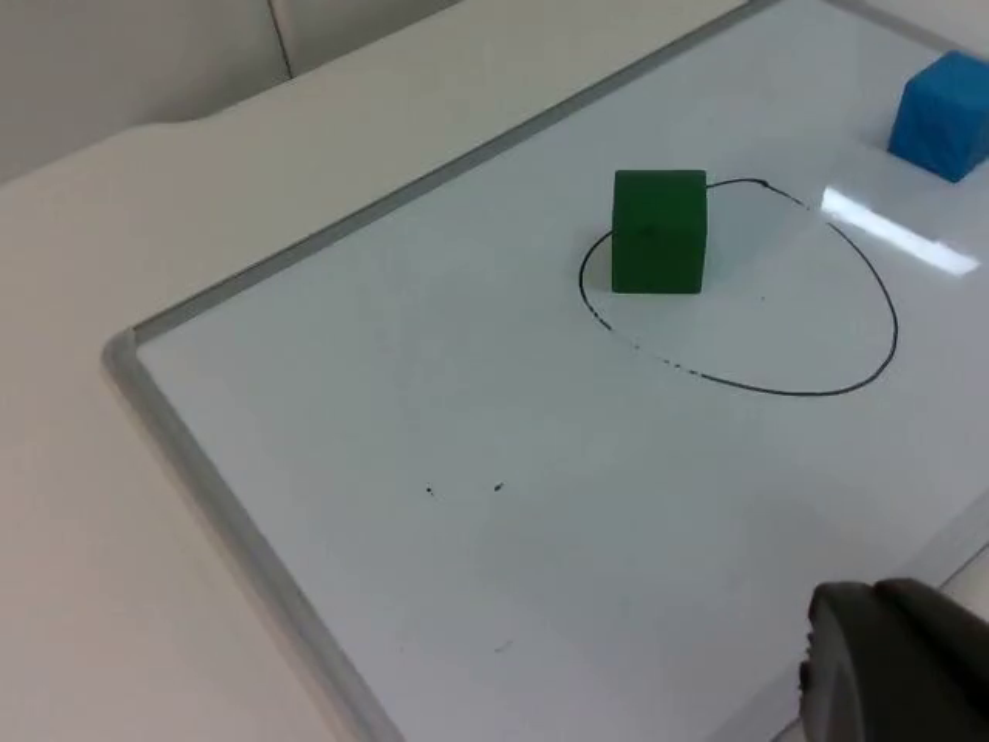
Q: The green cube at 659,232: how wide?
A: The green cube at 659,232 has a width of 49 mm.
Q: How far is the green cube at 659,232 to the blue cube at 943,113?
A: A string stretched from the green cube at 659,232 to the blue cube at 943,113 would measure 198 mm.
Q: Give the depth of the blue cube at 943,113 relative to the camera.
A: From the viewpoint of this photo, the blue cube at 943,113 is 559 mm away.
